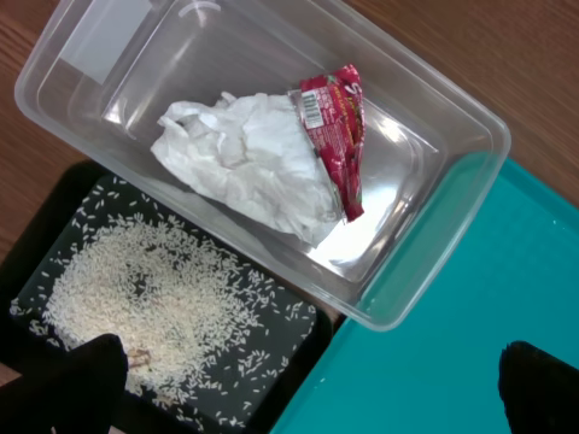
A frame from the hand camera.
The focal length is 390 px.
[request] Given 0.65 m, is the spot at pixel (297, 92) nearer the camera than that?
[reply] Yes
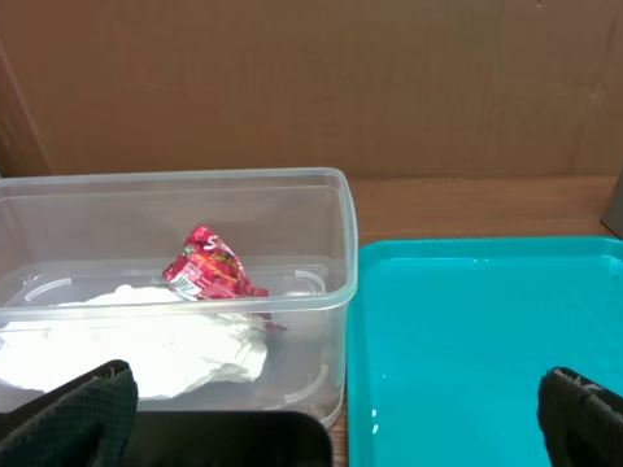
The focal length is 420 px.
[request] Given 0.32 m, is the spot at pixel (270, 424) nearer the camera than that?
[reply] Yes
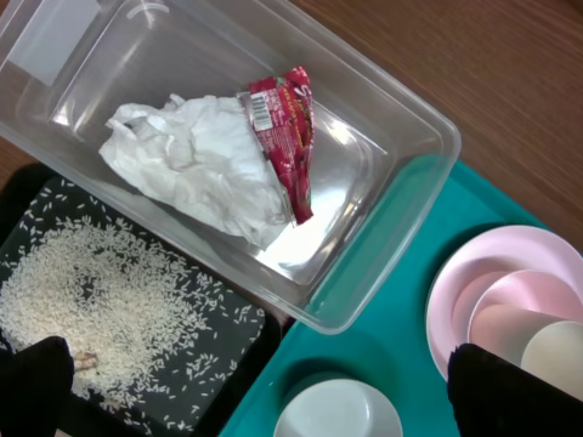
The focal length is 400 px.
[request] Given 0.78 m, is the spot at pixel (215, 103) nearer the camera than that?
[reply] Yes
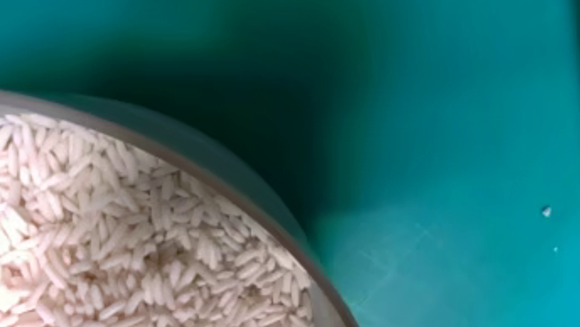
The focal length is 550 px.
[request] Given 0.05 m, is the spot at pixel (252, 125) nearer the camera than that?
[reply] No
